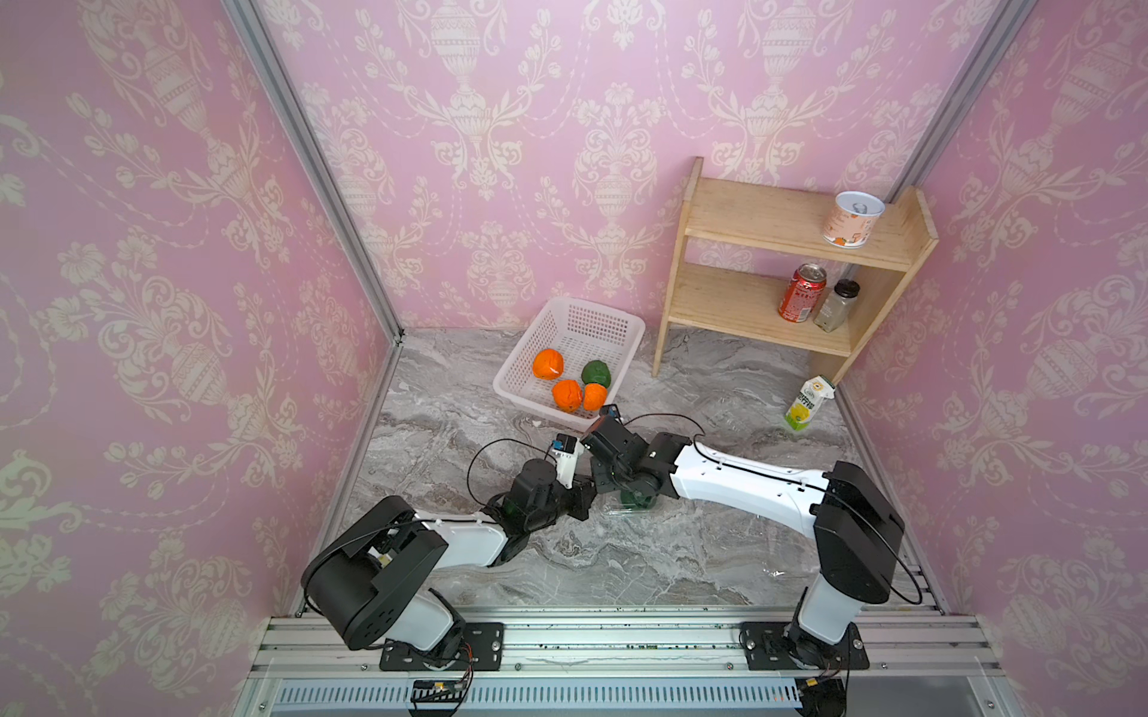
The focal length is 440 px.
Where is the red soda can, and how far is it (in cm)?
(798, 300), 89.8 cm
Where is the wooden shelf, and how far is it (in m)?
(803, 307), 0.904 m
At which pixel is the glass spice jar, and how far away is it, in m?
(832, 315), 0.898 m
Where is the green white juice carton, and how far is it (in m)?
(814, 392), 0.935 m
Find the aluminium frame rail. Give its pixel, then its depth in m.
(562, 661), 0.741 m
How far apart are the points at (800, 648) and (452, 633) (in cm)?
51.7
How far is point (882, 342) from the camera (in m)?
1.03
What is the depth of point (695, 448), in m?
0.59
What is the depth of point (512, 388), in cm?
104.5
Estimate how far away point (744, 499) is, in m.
0.53
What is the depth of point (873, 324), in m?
0.83
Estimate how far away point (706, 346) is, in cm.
120.5
